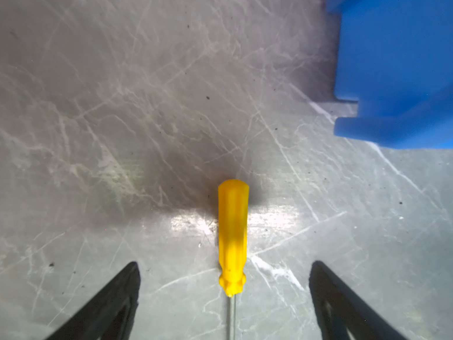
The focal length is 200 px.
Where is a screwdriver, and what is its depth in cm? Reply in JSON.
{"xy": [234, 189], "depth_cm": 10.7}
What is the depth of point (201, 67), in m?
0.106
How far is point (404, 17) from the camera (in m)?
0.072
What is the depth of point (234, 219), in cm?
11.0
